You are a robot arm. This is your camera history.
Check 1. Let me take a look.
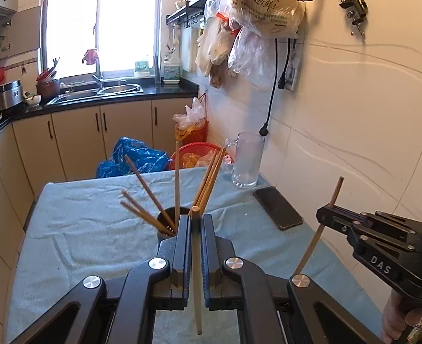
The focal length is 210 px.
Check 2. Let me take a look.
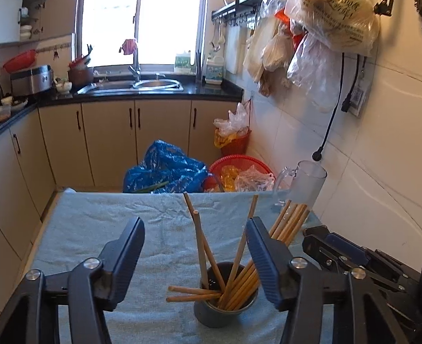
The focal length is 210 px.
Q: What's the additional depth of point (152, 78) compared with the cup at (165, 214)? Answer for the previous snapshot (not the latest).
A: roughly 142 cm
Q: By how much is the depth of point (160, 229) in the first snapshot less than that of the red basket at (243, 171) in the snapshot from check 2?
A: 69 cm
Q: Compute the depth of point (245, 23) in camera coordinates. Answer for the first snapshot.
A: roughly 56 cm
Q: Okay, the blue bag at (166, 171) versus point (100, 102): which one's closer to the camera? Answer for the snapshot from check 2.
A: the blue bag at (166, 171)
